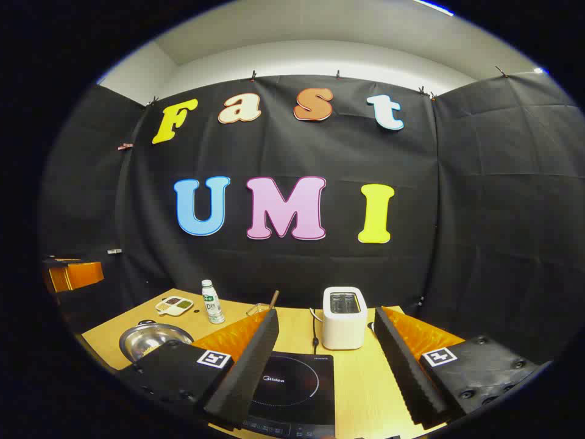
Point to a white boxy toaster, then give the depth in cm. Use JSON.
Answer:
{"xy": [344, 317], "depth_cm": 45.3}

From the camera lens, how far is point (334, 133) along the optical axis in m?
0.91

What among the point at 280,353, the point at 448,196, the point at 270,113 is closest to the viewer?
the point at 280,353

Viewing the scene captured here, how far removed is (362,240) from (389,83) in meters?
1.18

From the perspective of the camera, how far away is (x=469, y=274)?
0.60 metres

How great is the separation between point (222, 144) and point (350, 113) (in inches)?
27.94

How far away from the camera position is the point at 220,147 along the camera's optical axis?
3.069 ft

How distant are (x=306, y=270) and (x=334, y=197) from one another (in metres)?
0.42

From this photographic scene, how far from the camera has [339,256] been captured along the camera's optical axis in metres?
0.92

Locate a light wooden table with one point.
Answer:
[355,378]

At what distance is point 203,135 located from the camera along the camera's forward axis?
937 millimetres

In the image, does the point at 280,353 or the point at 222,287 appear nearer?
the point at 280,353

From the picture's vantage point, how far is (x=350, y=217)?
2.973 feet

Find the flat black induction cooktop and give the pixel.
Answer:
(294, 384)

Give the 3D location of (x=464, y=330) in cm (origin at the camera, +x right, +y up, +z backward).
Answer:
(80.5, -63.2, -51.7)

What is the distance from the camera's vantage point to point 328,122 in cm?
90.6

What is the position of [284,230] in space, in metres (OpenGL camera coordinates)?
(-0.037, -0.057, -0.932)

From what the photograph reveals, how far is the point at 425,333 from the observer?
0.246ft

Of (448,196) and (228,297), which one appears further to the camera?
(228,297)

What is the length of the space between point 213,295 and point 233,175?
0.63 metres
